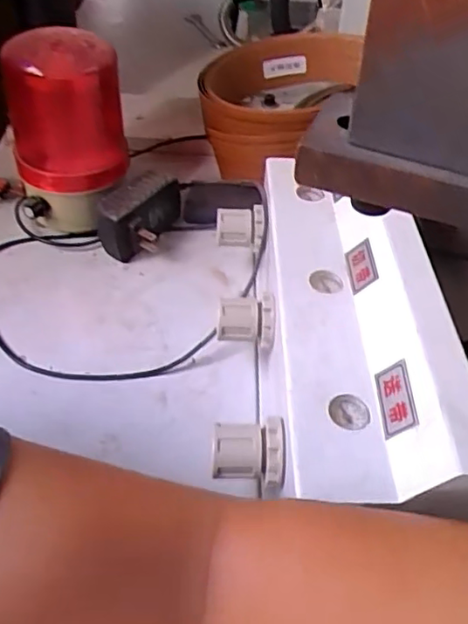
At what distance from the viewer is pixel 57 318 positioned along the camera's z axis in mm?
464

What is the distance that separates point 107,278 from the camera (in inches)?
19.67

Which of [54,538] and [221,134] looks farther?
[221,134]

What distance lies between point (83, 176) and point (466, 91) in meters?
0.40

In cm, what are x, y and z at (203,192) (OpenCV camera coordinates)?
(-2.9, -11.1, 55.6)

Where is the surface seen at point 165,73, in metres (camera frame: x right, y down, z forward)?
(-0.097, -0.337, 0.838)

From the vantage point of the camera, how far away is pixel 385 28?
0.416ft

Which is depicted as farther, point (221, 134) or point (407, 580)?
point (221, 134)

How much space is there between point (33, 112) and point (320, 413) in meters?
0.35

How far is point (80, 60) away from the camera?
0.43m

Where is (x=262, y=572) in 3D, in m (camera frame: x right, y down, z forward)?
(0.011, 0.101, 0.245)

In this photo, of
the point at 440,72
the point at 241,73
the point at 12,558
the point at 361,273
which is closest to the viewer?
the point at 440,72

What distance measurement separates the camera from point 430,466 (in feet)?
0.91

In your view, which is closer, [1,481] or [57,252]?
[1,481]

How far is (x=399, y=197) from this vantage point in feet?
0.49

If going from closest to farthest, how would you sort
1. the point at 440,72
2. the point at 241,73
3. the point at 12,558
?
1. the point at 440,72
2. the point at 12,558
3. the point at 241,73

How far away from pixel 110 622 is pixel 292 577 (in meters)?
0.07

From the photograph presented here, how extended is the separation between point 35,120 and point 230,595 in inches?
16.09

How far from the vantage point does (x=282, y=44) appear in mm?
650

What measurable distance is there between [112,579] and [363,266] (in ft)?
0.77

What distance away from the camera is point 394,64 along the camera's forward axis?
13.1 cm

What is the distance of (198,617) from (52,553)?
6.0 cm

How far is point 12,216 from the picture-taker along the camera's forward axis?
1.760ft
